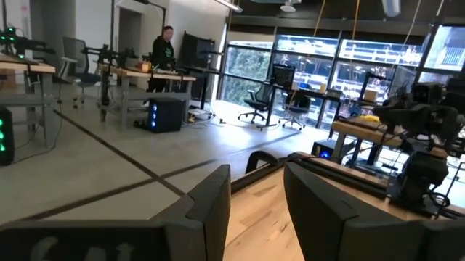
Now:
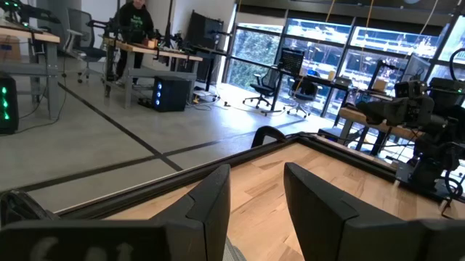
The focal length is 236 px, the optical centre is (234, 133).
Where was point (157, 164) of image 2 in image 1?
[155, 187]
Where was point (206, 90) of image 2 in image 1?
[201, 108]
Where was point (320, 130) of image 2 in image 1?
[315, 143]
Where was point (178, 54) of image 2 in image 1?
[172, 76]
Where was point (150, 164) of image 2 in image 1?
[148, 188]
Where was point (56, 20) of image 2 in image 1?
[51, 51]
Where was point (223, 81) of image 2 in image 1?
[217, 98]
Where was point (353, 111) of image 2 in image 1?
[346, 124]
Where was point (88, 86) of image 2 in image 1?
[83, 111]
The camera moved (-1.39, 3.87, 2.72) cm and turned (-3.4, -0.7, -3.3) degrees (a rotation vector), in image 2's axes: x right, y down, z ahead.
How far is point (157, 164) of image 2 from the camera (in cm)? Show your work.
Match in image 1: (155, 187)
Lens distortion: small
With the camera's turn undone = (155, 187) rotated by (3.4, 0.7, 3.3) degrees = (157, 168)
Disparity in y = 168 − 164 = 4 px, too small to triangulate
Depth by eye ≈ 203.6 cm
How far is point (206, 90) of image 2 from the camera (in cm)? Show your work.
Match in image 1: (201, 108)
Lens distortion: small
With the camera's turn undone = (201, 108) rotated by (3.4, 0.7, 3.3) degrees = (206, 92)
Disparity in y = 92 − 90 = 2 px, too small to triangulate
Depth by eye ≈ 497.6 cm
